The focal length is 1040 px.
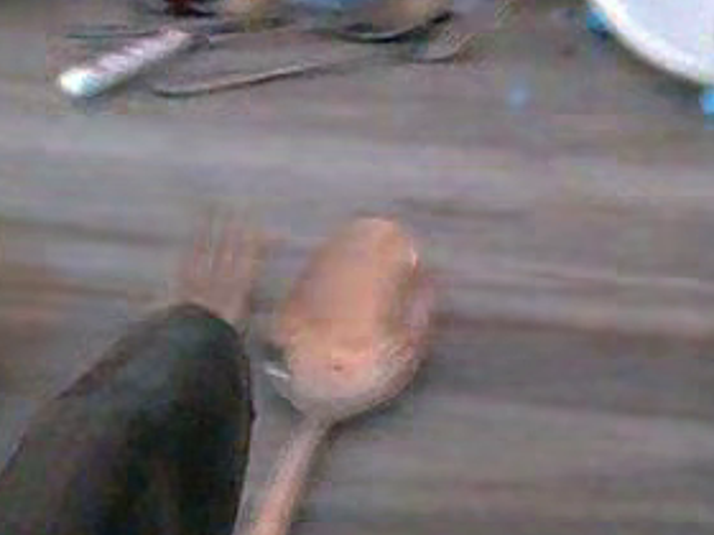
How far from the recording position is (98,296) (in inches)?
11.38

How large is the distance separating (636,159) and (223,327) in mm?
326

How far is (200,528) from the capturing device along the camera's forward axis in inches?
3.35

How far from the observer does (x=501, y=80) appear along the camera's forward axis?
1.537 feet

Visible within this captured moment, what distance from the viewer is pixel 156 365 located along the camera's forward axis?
0.085 metres

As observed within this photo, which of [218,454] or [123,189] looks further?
[123,189]

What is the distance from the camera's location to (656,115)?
1.444ft

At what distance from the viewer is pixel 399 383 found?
25.4 centimetres

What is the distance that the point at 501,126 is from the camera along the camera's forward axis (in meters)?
0.419

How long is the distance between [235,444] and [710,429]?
179 millimetres

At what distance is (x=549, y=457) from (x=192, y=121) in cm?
23.4

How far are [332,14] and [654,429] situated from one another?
1.125ft

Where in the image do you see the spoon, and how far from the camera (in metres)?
[309,449], 0.232 metres

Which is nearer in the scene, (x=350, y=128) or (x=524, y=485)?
(x=524, y=485)

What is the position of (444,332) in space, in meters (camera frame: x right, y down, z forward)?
(0.024, 0.018, 0.278)

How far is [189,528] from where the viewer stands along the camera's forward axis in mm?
83

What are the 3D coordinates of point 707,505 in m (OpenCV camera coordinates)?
(0.078, 0.053, 0.220)

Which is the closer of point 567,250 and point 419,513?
point 419,513
